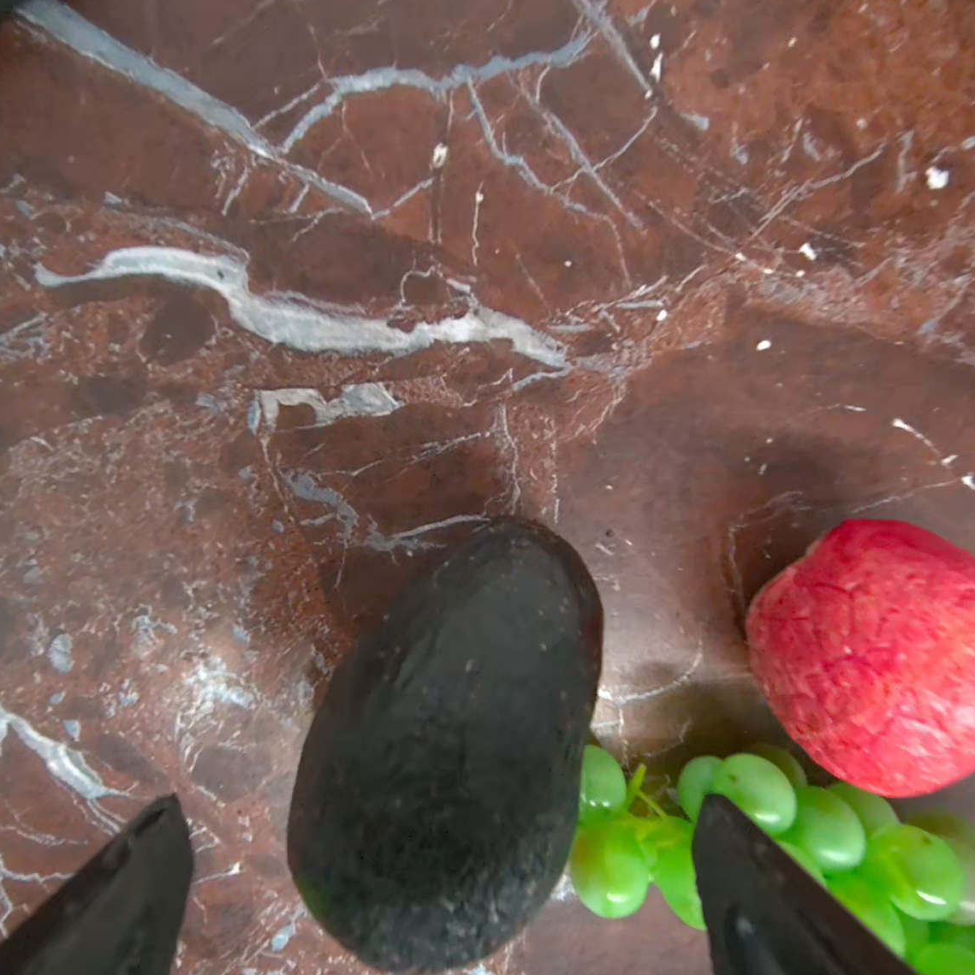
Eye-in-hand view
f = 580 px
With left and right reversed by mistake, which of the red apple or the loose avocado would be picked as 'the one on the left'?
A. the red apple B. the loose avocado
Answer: A
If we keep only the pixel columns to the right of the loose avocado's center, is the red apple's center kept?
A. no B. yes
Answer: B
